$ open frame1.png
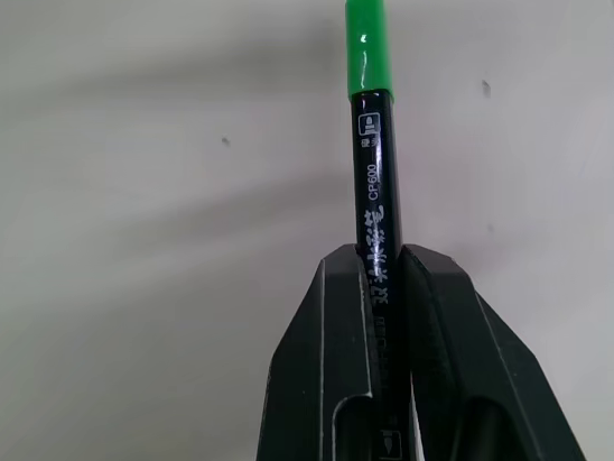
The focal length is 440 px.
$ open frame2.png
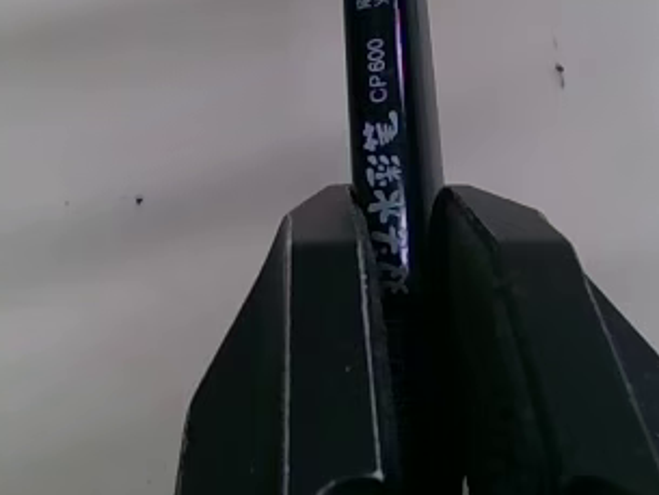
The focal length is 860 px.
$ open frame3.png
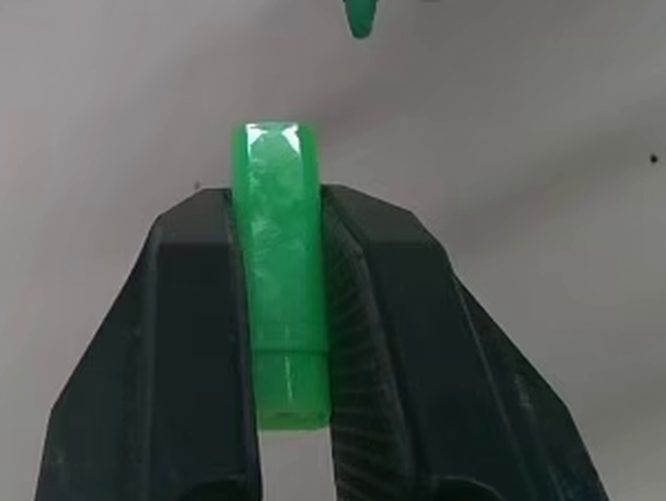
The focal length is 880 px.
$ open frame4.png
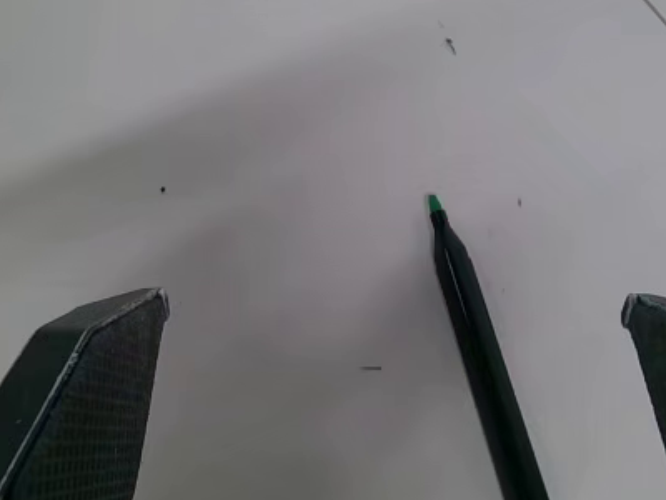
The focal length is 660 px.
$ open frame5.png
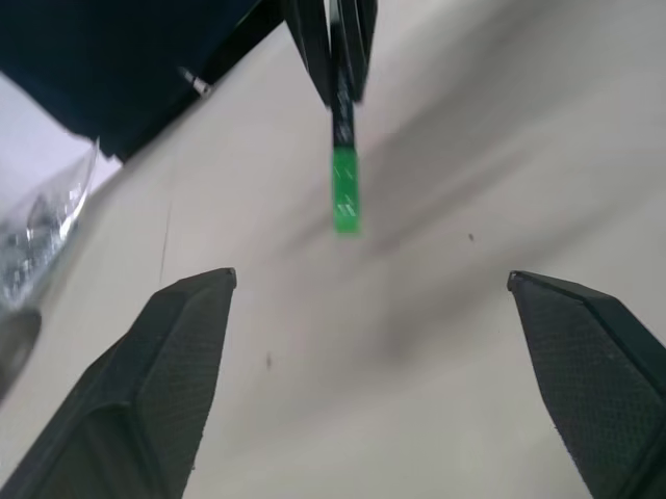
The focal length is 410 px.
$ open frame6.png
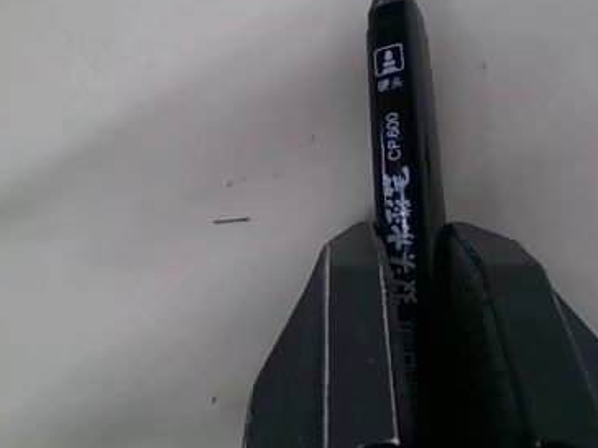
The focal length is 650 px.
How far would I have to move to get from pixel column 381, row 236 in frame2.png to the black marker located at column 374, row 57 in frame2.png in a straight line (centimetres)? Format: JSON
{"value_cm": 2.2}
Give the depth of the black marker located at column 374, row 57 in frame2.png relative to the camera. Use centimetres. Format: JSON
{"value_cm": 9.9}
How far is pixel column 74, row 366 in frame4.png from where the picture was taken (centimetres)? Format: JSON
{"value_cm": 6.8}
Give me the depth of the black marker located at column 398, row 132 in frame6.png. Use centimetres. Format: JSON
{"value_cm": 9.6}
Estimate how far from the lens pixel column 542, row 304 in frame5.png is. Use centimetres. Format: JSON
{"value_cm": 8.7}
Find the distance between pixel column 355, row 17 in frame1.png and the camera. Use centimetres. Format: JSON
{"value_cm": 10.1}
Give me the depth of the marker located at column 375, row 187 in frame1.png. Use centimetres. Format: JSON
{"value_cm": 9.5}
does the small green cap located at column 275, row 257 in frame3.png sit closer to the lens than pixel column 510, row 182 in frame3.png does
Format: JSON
{"value": true}
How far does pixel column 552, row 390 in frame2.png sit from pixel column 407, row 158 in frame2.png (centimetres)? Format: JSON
{"value_cm": 3.7}
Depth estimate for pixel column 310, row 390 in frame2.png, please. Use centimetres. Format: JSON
{"value_cm": 6.4}
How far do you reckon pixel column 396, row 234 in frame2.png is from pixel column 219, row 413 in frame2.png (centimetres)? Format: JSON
{"value_cm": 3.4}
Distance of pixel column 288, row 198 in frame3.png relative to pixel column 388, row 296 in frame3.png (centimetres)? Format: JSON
{"value_cm": 2.4}
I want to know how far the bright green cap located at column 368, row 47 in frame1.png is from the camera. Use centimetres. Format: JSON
{"value_cm": 10.1}
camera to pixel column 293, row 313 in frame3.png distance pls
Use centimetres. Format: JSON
{"value_cm": 9.0}
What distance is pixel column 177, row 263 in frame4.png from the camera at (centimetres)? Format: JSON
{"value_cm": 16.6}
